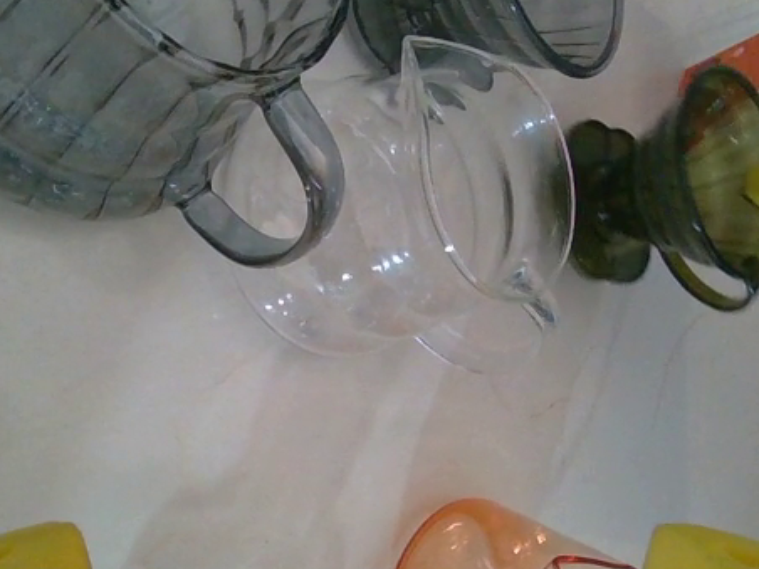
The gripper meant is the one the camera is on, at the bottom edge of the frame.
Tell me the up/down offset of the grey ribbed pitcher at [84, 56] relative to the end effector's line of sight in the wrist image. I need it in cm. Use signs: + is up.

+6.1

What's the approach distance from the fingertips to the grey ribbed pitcher at [84, 56], in cm?

7.7

Need the left-right offset of the grey ribbed pitcher at [84, 56] wrt the fingertips. I need it in cm. Positive means right.

-5.9

